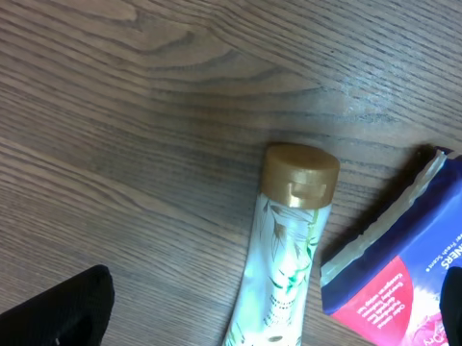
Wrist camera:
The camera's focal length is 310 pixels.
What about the colourful packet, within 0.2 m of the jaw tips? Answer yes or no.
Answer:
yes
How far is it from the fingertips to the leaf-printed tube (metres)? Leave out the unit.
Answer:
0.092
